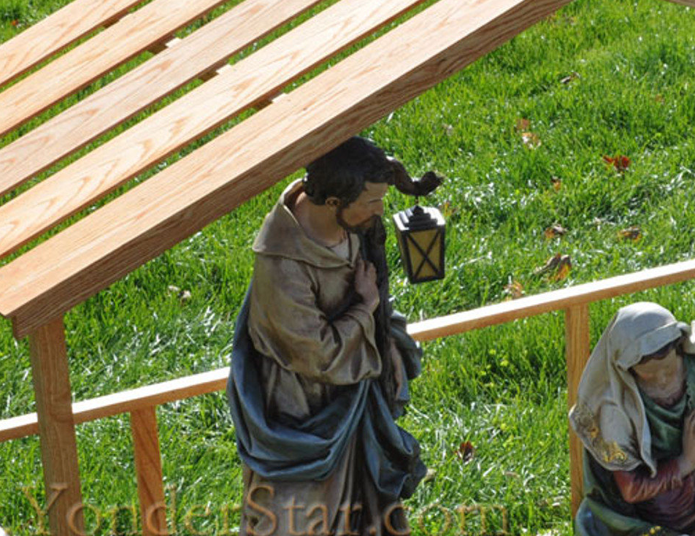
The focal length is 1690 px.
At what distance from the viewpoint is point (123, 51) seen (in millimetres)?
4541

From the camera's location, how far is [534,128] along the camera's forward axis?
29.3ft

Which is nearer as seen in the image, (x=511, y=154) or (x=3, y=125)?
(x=3, y=125)

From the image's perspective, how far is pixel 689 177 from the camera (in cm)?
848

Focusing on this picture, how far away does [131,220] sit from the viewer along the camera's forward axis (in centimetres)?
375

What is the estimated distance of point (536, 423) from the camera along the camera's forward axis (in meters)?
6.58

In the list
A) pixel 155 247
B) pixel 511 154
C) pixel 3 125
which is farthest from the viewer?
pixel 511 154

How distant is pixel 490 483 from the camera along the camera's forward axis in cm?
631

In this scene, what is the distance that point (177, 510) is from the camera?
6.26 m

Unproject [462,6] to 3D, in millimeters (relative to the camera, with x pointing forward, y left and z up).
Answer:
(4058, -275, 621)

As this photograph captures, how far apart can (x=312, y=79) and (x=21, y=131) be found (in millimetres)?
5248

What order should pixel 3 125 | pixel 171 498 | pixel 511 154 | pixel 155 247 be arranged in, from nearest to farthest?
pixel 155 247
pixel 3 125
pixel 171 498
pixel 511 154

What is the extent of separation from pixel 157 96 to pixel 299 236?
2.10 feet

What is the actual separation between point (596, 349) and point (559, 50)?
4.75m

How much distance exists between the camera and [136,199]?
3.83 meters

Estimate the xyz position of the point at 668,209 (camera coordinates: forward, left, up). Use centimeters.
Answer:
(814, -155, 29)

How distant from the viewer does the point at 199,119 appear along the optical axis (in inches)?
157

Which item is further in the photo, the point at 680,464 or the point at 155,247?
the point at 680,464

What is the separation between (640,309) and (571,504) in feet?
4.32

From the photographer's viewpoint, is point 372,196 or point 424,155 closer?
point 372,196

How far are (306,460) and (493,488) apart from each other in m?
1.66

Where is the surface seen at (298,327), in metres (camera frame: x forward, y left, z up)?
(4.62, 0.13, -0.16)

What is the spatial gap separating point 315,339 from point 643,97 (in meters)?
4.82
